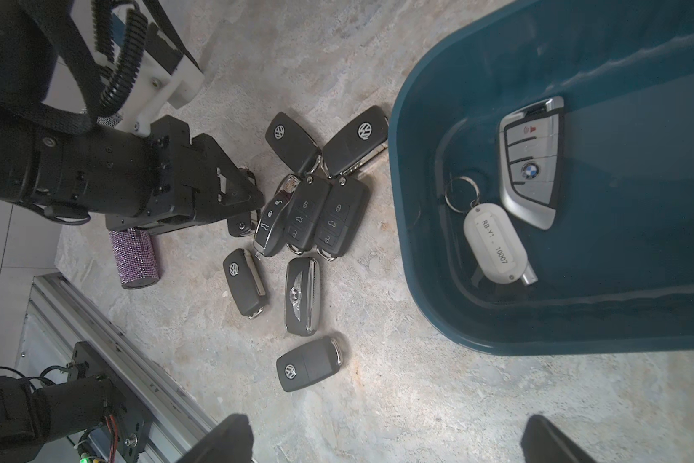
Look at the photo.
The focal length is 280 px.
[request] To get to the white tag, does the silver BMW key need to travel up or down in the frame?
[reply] down
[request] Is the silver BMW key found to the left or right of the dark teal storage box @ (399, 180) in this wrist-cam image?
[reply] right
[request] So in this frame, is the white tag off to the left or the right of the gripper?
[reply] right
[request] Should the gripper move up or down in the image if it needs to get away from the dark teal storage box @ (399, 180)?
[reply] down
